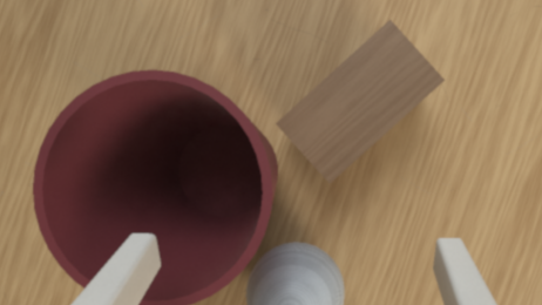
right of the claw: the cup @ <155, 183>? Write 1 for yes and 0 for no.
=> 0
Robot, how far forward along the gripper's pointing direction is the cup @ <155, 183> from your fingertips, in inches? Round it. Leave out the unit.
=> 3
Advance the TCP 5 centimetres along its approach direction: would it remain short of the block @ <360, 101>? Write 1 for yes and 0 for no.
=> 1
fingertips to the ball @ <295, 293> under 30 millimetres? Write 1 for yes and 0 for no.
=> 0
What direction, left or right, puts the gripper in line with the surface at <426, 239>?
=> right
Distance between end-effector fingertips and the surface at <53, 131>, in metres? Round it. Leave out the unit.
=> 0.08
